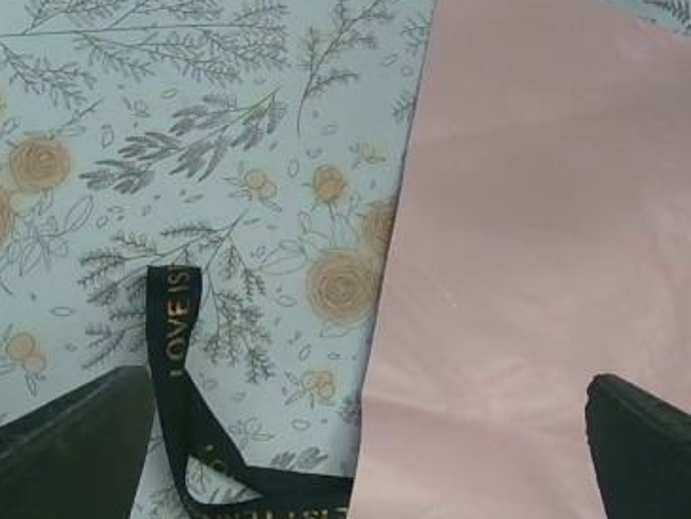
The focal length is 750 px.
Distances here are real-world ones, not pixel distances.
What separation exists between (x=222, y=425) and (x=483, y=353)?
0.145 meters

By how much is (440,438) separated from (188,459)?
0.127m

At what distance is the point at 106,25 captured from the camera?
38.7 cm

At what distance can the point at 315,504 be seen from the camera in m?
0.345

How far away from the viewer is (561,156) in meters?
0.438

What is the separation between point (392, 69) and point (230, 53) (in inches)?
3.56

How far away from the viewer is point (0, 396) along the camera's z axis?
13.36 inches

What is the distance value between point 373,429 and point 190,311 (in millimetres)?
110

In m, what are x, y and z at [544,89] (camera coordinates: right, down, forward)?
(0.119, -0.101, 0.445)

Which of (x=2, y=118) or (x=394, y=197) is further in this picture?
(x=394, y=197)

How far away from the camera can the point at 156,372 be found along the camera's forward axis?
1.087 ft

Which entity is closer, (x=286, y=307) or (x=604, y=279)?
(x=286, y=307)

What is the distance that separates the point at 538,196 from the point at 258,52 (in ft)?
0.578

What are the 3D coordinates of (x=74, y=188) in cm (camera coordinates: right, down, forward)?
(-13.1, -3.4, 36.7)

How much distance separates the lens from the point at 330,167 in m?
0.401

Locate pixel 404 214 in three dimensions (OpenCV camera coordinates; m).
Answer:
(0.032, -0.024, 0.405)

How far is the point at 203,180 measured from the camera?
0.383m

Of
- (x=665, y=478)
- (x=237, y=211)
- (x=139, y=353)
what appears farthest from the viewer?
(x=237, y=211)

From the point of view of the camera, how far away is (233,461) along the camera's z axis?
1.132 feet

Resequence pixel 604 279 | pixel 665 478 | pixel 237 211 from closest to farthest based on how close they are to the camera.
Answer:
pixel 665 478 → pixel 237 211 → pixel 604 279

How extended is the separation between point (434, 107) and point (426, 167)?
0.121 ft

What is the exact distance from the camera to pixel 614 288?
0.429 meters

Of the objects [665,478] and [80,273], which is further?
[80,273]
